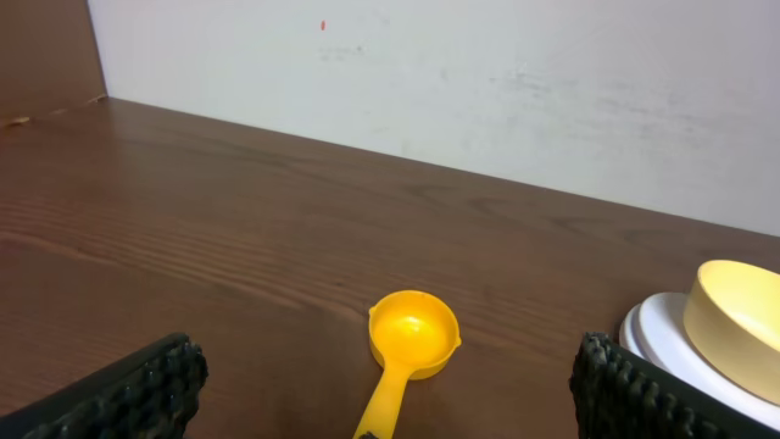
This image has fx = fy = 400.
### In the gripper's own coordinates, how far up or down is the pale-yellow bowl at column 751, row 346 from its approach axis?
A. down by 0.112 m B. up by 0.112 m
A

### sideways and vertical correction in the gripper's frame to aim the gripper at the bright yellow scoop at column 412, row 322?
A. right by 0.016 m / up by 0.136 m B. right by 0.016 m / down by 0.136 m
B

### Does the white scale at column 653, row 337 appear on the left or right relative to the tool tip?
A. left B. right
B

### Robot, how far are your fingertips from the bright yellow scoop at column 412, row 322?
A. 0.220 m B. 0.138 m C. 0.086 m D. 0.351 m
A

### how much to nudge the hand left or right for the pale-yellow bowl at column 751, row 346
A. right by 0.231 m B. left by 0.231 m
A

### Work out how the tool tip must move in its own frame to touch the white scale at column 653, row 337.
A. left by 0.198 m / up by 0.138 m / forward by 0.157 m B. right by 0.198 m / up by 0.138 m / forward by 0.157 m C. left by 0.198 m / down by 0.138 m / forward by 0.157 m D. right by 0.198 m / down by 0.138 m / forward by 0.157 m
D

